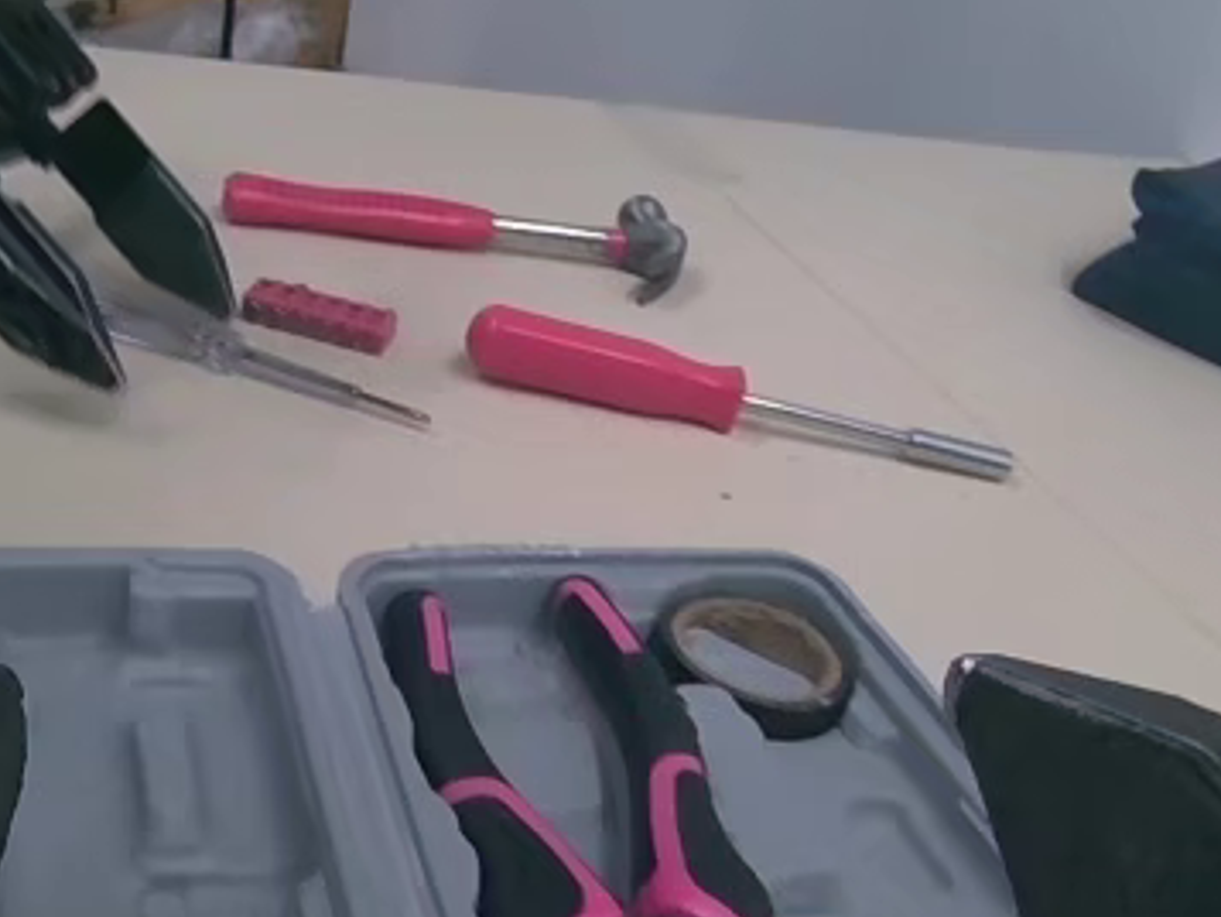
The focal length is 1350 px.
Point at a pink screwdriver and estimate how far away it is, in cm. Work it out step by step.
Pixel: (521, 350)
Opposite edges: (471, 336), (1012, 471)
Size in the image = sqrt((1012 - 471)^2 + (471 - 336)^2) = 558 px
Actual size ≈ 17.4 cm
Distance from the camera = focal length * actual size / size in the image = 1350 * 17.4 / 558 = 42.1 cm
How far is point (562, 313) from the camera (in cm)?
47.4
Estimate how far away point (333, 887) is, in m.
0.214
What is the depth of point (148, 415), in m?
0.370
